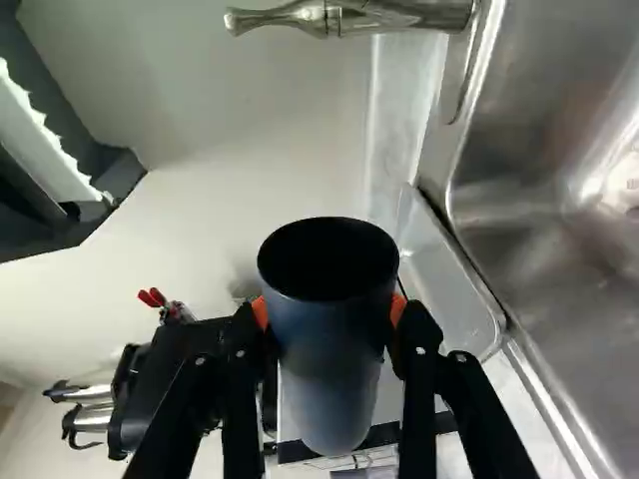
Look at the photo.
The spot at [142, 76] has a depth from the camera of 35.4 centimetres.
The real-world distance between the spot at [142, 76] and the spot at [152, 435] is approximately 47.9 centimetres.
The spot at [463, 394] sits 10.6 centimetres from the camera.
